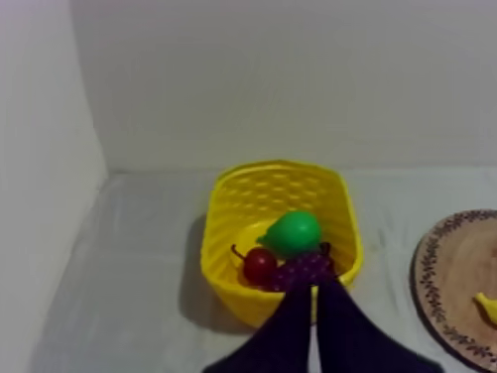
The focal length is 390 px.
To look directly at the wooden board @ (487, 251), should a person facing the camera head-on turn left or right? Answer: left
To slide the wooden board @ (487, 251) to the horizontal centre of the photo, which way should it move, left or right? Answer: left
